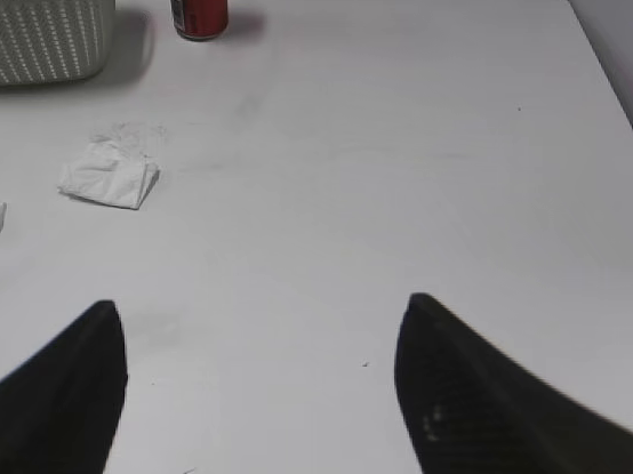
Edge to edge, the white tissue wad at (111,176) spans 62 mm.
